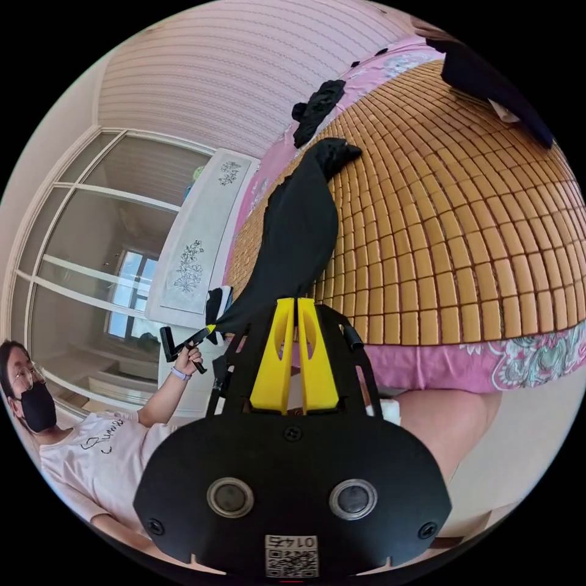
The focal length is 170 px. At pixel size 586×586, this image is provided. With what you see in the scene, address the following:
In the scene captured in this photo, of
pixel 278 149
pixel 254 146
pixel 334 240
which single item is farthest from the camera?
pixel 254 146

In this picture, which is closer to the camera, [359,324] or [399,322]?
[399,322]

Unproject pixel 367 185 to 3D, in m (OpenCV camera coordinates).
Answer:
(0.147, -0.222, 0.275)

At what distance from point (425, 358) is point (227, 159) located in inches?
85.50

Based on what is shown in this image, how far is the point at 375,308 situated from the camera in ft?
0.71

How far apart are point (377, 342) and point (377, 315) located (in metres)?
0.04

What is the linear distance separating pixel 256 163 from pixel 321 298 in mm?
2008

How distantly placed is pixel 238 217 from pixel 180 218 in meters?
0.50

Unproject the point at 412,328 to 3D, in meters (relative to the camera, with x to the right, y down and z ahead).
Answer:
(0.138, 0.034, 0.166)

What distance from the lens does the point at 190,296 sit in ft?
3.59

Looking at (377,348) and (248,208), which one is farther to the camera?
(248,208)

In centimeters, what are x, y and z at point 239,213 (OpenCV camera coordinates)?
(-46.8, -75.2, 136.0)

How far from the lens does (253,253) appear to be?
767mm

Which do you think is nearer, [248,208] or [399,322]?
[399,322]

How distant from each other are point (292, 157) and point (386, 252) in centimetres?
84.8

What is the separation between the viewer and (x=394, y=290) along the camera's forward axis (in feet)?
0.65

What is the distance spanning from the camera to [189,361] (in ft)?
1.58

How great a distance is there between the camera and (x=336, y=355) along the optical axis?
0.08 m

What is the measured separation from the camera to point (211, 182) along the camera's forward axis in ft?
4.25

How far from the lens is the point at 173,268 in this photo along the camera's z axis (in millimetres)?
1060

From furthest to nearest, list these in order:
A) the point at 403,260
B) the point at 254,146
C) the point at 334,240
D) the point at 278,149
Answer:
the point at 254,146
the point at 278,149
the point at 334,240
the point at 403,260

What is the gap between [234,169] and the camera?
142.1 cm

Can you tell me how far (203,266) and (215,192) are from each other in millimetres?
741
